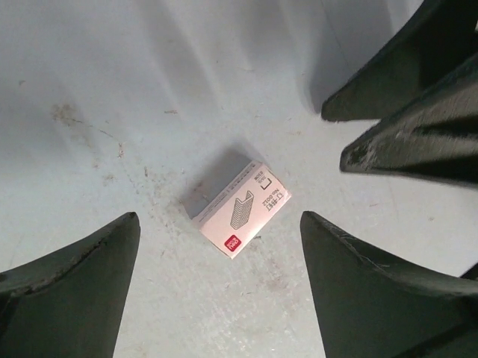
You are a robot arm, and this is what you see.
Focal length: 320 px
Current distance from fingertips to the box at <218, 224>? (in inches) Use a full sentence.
The distance from the fingertips to the box at <218, 224> is 1.5 in.
